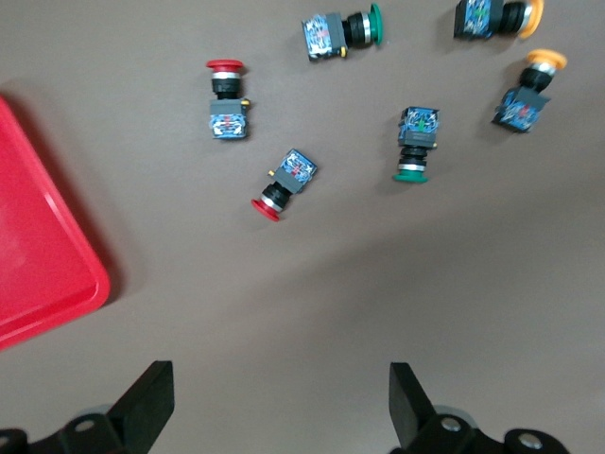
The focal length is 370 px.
Question: Is the gripper currently to the right of the red tray at (53, 276), so that it must move left?
Answer: yes

Question: How far ahead, along the approach direction, is the red tray at (53, 276) from the gripper fingers?
Answer: 10.7 inches

